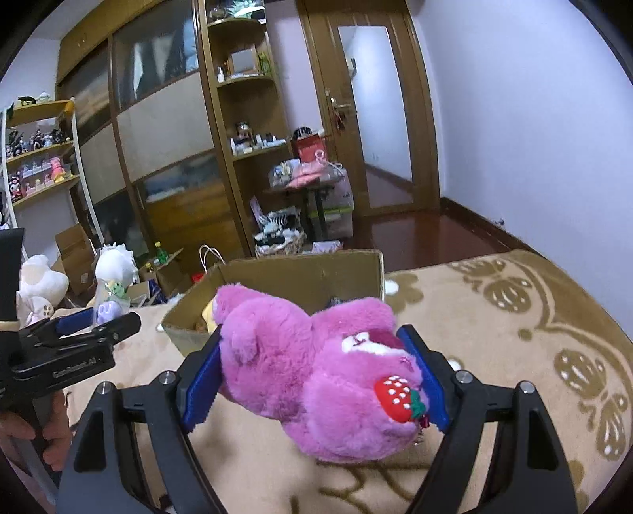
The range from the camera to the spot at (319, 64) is 138 cm.
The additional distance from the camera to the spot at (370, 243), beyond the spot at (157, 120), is 63 cm.
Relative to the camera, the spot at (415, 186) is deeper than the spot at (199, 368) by 179 cm.
